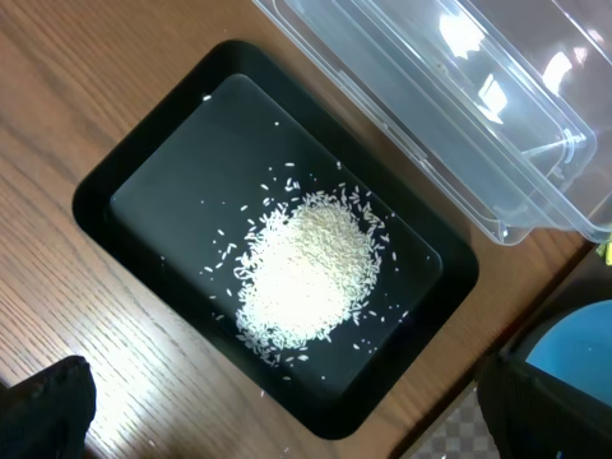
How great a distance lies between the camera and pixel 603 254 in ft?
1.26

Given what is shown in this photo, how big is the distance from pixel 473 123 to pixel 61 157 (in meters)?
0.31

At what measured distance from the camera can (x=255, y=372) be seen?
13.16 inches

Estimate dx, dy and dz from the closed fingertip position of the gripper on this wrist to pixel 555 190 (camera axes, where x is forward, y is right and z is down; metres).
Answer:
(0.176, 0.164, -0.059)

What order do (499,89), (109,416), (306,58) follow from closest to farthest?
(109,416) < (306,58) < (499,89)

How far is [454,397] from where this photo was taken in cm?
36.5

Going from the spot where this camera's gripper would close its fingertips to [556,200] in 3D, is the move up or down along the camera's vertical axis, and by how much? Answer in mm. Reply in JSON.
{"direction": "up", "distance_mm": 52}

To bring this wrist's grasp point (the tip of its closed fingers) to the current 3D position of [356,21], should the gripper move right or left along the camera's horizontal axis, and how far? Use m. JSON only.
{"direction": "right", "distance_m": 0.041}

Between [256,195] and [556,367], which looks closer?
[256,195]

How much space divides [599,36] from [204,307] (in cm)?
36.5

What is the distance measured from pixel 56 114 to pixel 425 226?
1.053 ft

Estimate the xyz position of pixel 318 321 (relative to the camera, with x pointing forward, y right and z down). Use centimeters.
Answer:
(34.8, 1.0, 7.7)

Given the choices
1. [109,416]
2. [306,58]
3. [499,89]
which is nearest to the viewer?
[109,416]

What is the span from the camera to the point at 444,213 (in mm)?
370

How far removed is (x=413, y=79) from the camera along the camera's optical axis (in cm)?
28.8

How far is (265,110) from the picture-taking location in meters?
0.35

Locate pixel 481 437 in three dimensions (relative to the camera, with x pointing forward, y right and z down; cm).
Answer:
(36.4, 15.1, 18.0)

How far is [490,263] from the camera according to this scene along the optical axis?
37.6 cm

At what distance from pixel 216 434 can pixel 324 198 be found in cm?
21.4

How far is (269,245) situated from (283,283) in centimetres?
3.4

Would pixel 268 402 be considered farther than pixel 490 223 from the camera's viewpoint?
No

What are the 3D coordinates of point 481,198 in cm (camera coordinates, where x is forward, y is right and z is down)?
(36.2, 14.9, -2.7)

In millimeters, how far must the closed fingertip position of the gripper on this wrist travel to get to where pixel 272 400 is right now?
269

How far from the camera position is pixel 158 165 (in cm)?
33.5

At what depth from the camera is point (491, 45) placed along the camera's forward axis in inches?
14.97

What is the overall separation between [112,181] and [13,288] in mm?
116

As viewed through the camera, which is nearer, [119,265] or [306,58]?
[119,265]
